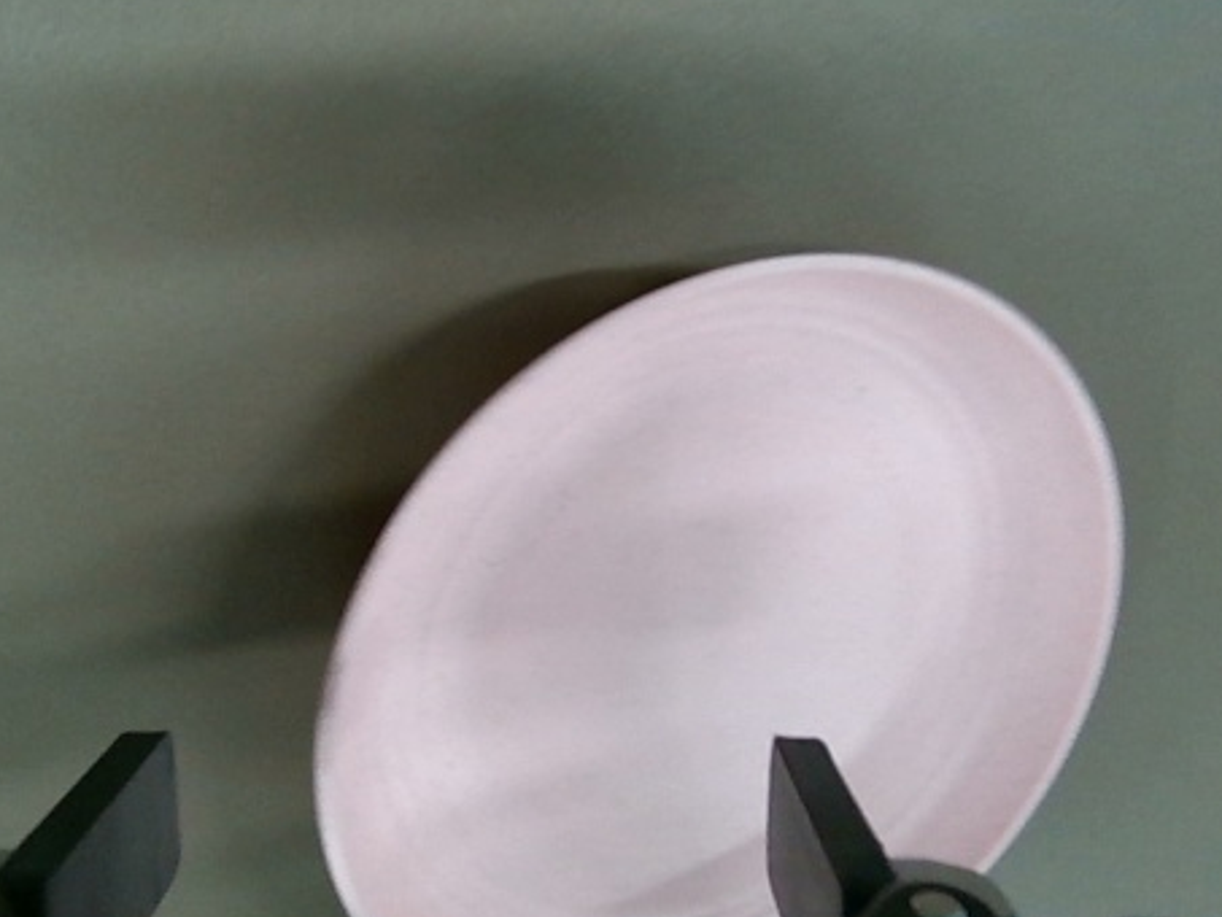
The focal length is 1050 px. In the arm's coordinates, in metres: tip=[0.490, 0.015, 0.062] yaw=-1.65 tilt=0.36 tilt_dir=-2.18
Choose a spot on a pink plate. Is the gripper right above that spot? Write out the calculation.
Pink plate: at (745, 613)
Going straight down, the gripper lands at: (403, 644)
Gap right in the picture ≈ 0.084 m
Gap up in the picture ≈ -0.011 m, ignoring height (the point only appears above the landing spot because of the viewpoint)
Picture right, in the arm's axes = (cos(yaw), sin(yaw)) = (cos(-1.65), sin(-1.65)) = (-0.079, -0.997)
Picture up, in the arm's axes = (-sin(yaw), cos(yaw)) = (0.997, -0.079)
Move = gap right × picture right + gap up × picture up = 0.084 × (-0.079, -0.997) + (-0.011) × (0.997, -0.079) = (-0.018, -0.083) m
Goal = tip + move = (0.490, 0.015) + (-0.018, -0.083) = (0.472, -0.068) m
Length of the move = √((-0.018)² + (-0.083)²) = 0.085 m
Lined up (within 0.02 m)? 0.085 ≥ 0.02, so no
